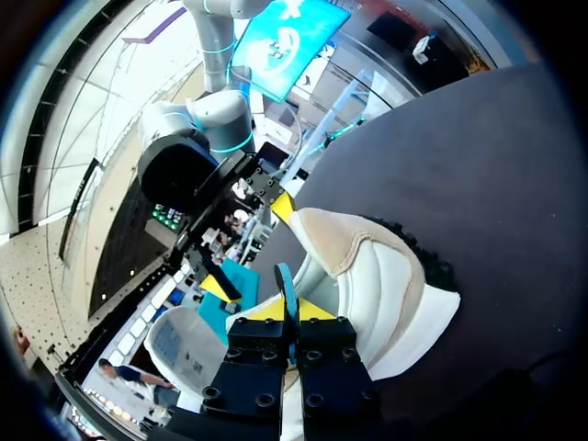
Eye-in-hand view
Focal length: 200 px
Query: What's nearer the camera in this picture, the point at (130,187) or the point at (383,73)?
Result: The point at (383,73)
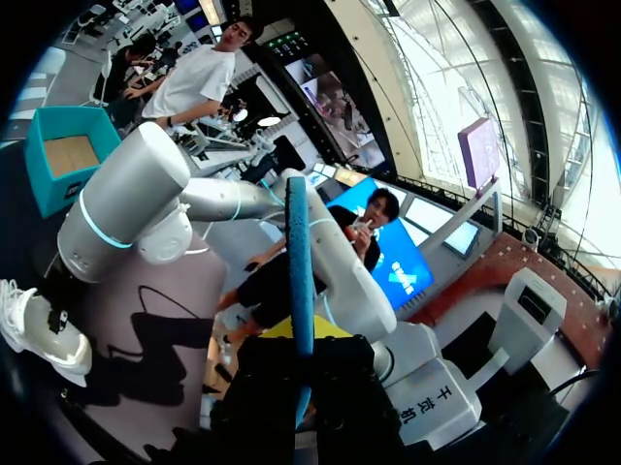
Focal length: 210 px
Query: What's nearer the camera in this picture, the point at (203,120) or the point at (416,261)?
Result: The point at (416,261)
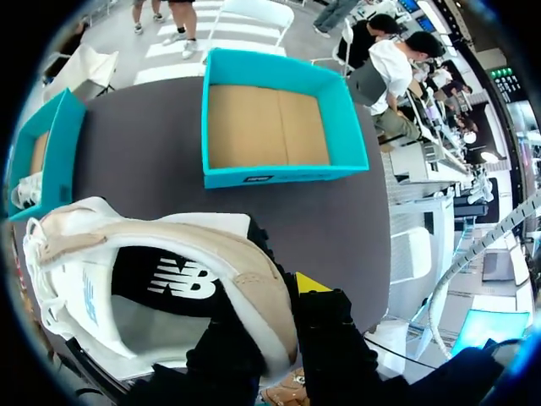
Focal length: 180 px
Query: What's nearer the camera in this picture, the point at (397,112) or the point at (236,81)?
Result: The point at (236,81)
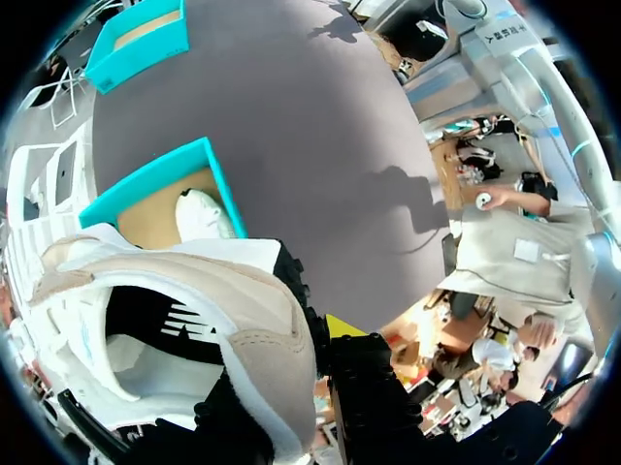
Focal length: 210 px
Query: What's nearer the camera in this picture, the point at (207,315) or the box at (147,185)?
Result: The point at (207,315)
